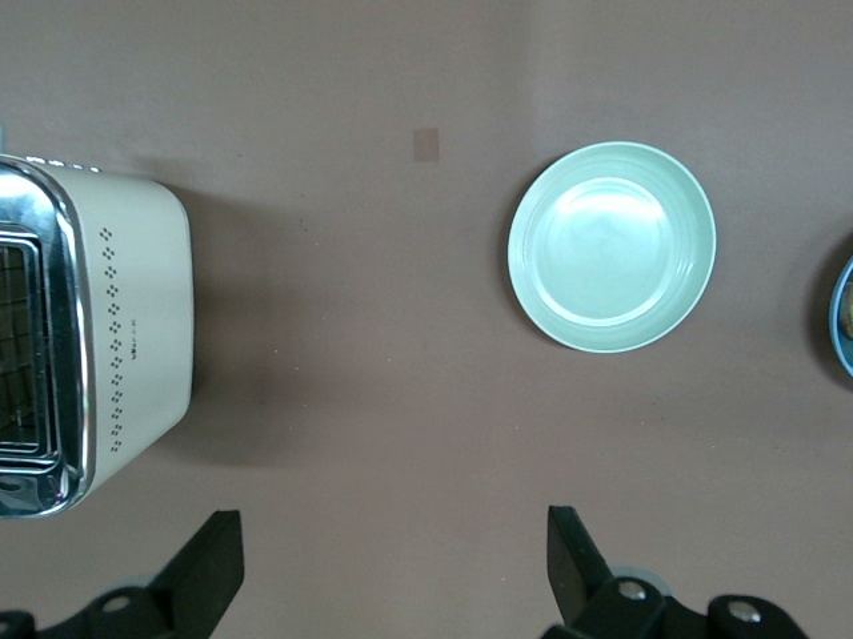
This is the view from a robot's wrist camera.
(1) If the camera had to face the mint-green plate at pixel (615, 236) squarely, which way would it rotate, left or right? Answer in JSON.
Solution: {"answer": "right"}
(2) To make the centring error on the toaster worse, should the camera be rotated left or right? Answer in JSON.
Solution: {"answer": "right"}
